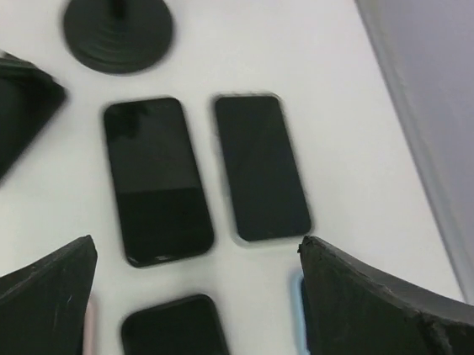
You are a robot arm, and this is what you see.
left/right shift for the black disc located at (117,29) ... Left 8 centimeters.
fingertip-to-phone located at (164,216) lateral offset ... Left 3 centimeters.
